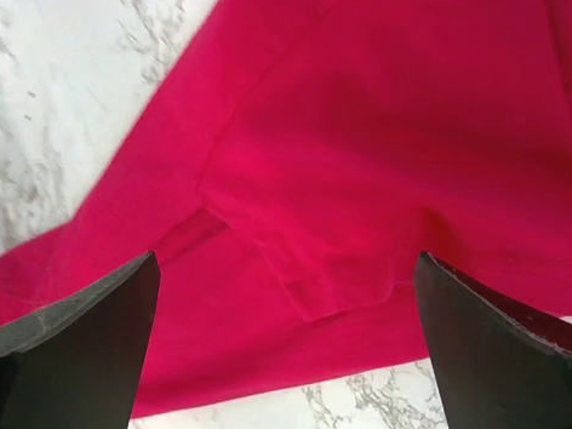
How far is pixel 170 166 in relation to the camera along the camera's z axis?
30.3 cm

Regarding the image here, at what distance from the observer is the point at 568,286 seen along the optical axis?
180mm

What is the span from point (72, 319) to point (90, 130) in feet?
0.976

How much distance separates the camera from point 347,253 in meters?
0.253

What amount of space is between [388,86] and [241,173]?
0.303 ft

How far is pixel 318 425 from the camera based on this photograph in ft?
1.008

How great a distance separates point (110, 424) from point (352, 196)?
157 mm

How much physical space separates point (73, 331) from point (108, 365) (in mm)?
21

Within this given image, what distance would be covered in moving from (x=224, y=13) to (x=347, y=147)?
9.0cm

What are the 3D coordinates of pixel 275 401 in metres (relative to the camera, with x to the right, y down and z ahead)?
(-0.007, 0.126, 0.323)

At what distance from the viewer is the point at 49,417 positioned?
0.085m

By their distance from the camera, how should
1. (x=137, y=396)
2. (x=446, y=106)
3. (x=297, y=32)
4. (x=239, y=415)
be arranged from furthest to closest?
(x=137, y=396) → (x=239, y=415) → (x=297, y=32) → (x=446, y=106)

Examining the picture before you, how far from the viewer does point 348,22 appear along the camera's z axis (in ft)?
0.687

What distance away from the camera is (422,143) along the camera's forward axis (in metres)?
0.205

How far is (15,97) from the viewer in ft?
1.331

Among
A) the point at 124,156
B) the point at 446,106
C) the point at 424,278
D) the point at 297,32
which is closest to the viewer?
the point at 424,278

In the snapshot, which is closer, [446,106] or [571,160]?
[571,160]

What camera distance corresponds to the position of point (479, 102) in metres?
0.191

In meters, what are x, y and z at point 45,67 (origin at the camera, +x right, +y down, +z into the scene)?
(-0.191, -0.117, 0.372)

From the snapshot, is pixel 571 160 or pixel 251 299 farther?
pixel 251 299

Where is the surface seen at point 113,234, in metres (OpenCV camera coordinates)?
(-0.130, 0.015, 0.357)

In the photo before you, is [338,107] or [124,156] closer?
[338,107]

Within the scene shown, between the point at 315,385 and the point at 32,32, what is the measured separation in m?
0.341
